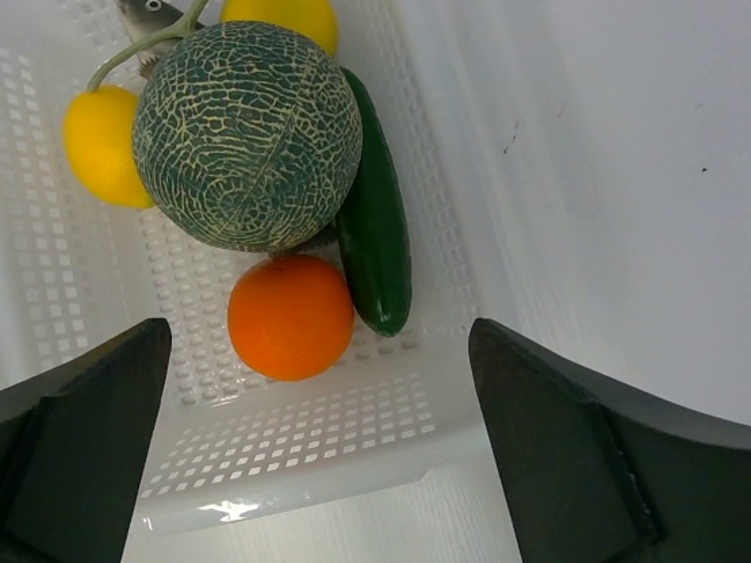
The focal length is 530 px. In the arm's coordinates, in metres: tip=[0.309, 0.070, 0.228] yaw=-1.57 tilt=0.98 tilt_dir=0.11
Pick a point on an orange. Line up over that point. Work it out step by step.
Orange: pixel (288, 307)
Going straight down, the gripper lands at: (368, 323)
Gap right in the picture ≈ -0.040 m
Gap up in the picture ≈ 0.009 m
Picture right, in the arm's axes = (cos(yaw), sin(yaw)) = (cos(-1.57), sin(-1.57)) = (0.001, -1.000)
Picture up, in the arm's axes = (-sin(yaw), cos(yaw)) = (1.000, 0.001)
Move = gap right × picture right + gap up × picture up = -0.040 × (0.001, -1.000) + 0.009 × (1.000, 0.001) = (0.009, 0.040) m
Target = tip + move = (0.309, 0.070) + (0.009, 0.040) = (0.318, 0.110) m
Length of the move = √(0.009² + 0.040²) = 0.041 m
Lined up before moving (within 0.02 m)? 0.041 ≥ 0.02, so no
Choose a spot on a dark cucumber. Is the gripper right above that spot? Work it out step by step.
Dark cucumber: pixel (370, 219)
Going straight down, the gripper lands at: (368, 323)
Gap right in the picture ≈ 0.003 m
Gap up in the picture ≈ 0.060 m
Picture right, in the arm's axes = (cos(yaw), sin(yaw)) = (cos(-1.57), sin(-1.57)) = (0.001, -1.000)
Picture up, in the arm's axes = (-sin(yaw), cos(yaw)) = (1.000, 0.001)
Move = gap right × picture right + gap up × picture up = 0.003 × (0.001, -1.000) + 0.060 × (1.000, 0.001) = (0.060, -0.003) m
Target = tip + move = (0.309, 0.070) + (0.060, -0.003) = (0.369, 0.067) m
Length of the move = √(0.060² + (-0.003)²) = 0.060 m
Lined up (within 0.02 m)? 0.060 ≥ 0.02, so no
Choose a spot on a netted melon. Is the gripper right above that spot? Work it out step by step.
Netted melon: pixel (246, 138)
Going straight down, the gripper lands at: (368, 323)
Gap right in the picture ≈ -0.044 m
Gap up in the picture ≈ 0.083 m
Picture right, in the arm's axes = (cos(yaw), sin(yaw)) = (cos(-1.57), sin(-1.57)) = (0.001, -1.000)
Picture up, in the arm's axes = (-sin(yaw), cos(yaw)) = (1.000, 0.001)
Move = gap right × picture right + gap up × picture up = -0.044 × (0.001, -1.000) + 0.083 × (1.000, 0.001) = (0.083, 0.044) m
Target = tip + move = (0.309, 0.070) + (0.083, 0.044) = (0.392, 0.114) m
Length of the move = √(0.083² + 0.044²) = 0.094 m
Lined up (within 0.02 m)? 0.094 ≥ 0.02, so no
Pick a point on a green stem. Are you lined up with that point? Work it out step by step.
Green stem: pixel (187, 19)
Going straight down, the gripper lands at: (368, 323)
Gap right in the picture ≈ -0.106 m
Gap up in the picture ≈ 0.187 m
Picture right, in the arm's axes = (cos(yaw), sin(yaw)) = (cos(-1.57), sin(-1.57)) = (0.001, -1.000)
Picture up, in the arm's axes = (-sin(yaw), cos(yaw)) = (1.000, 0.001)
Move = gap right × picture right + gap up × picture up = -0.106 × (0.001, -1.000) + 0.187 × (1.000, 0.001) = (0.187, 0.106) m
Target = tip + move = (0.309, 0.070) + (0.187, 0.106) = (0.496, 0.176) m
Length of the move = √(0.187² + 0.106²) = 0.215 m
Lined up (within 0.02 m)? 0.215 ≥ 0.02, so no
